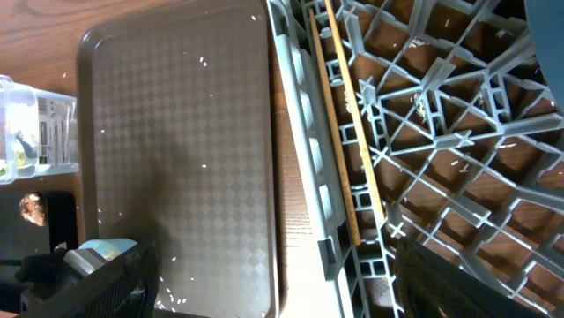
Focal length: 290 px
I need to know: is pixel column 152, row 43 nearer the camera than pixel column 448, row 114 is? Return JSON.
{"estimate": false}
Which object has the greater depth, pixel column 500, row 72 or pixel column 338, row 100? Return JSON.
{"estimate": "pixel column 338, row 100"}
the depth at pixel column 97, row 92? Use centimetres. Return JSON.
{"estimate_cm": 41.5}
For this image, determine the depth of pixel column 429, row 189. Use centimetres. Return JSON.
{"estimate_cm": 27.1}
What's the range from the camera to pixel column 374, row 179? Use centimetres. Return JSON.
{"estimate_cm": 27.0}
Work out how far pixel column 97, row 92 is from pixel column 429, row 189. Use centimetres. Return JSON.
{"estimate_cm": 45.2}
